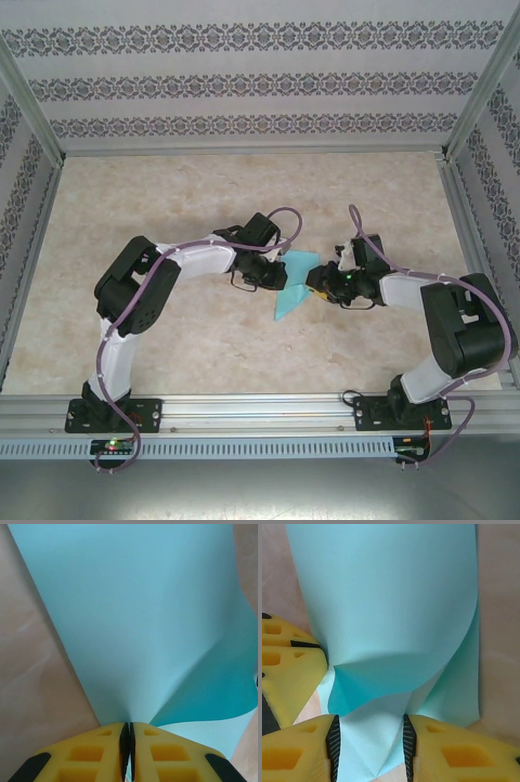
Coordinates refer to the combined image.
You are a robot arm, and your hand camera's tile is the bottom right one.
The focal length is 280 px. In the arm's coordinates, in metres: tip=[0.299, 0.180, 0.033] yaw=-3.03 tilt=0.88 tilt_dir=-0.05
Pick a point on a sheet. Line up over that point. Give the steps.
Sheet: pixel (377, 570)
Where the gripper would land: (414, 703)
Error right in the picture ~ -0.021 m
Error up in the picture ~ 0.048 m
Picture right, in the arm's axes = (cos(yaw), sin(yaw)) = (cos(-3.03), sin(-3.03)) = (-0.994, -0.111)
Picture up, in the arm's axes = (-sin(yaw), cos(yaw)) = (0.111, -0.994)
Move = error right * picture right + error up * picture up = -0.021 * (-0.994, -0.111) + 0.048 * (0.111, -0.994) = (0.026, -0.045) m
New position = tip + move = (0.299, 0.180) + (0.026, -0.045) = (0.325, 0.135) m
Distance to move = sqrt(0.026**2 + (-0.045)**2) = 0.052 m
Lined up before moving (within 0.02 m)? 0.052 >= 0.02, so no
